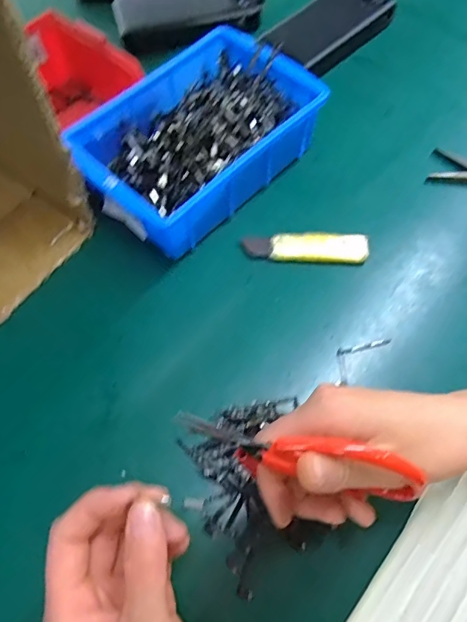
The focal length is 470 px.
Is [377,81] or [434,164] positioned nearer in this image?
[434,164]

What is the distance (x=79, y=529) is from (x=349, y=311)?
25.5 centimetres

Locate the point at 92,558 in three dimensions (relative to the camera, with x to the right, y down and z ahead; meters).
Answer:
(-0.071, 0.125, 0.236)

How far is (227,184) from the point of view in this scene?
39.1 centimetres

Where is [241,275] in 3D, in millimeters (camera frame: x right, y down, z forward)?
(7, -31, 400)

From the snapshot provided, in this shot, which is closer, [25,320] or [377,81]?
[25,320]

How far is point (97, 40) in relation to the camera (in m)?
0.444

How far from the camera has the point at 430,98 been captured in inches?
19.16

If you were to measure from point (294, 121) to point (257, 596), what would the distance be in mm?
363

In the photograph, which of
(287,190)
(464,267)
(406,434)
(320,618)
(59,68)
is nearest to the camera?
(406,434)

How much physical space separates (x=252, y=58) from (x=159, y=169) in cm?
14.5

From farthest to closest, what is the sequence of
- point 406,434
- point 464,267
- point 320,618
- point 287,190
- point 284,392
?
1. point 287,190
2. point 464,267
3. point 284,392
4. point 320,618
5. point 406,434

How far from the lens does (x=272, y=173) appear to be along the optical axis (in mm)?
429

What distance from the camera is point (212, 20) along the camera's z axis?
537mm

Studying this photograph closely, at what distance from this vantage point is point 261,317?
0.383 m

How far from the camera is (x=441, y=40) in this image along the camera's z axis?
21.02 inches

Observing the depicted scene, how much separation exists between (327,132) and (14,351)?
353 millimetres

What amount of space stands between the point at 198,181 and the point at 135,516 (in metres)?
0.267

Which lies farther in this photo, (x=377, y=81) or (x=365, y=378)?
(x=377, y=81)

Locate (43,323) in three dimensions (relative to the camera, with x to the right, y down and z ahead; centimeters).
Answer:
(-15.7, 1.1, 38.7)

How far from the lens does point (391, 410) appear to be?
0.245 m

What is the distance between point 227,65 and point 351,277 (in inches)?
9.77

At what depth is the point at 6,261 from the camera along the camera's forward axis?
1.326ft
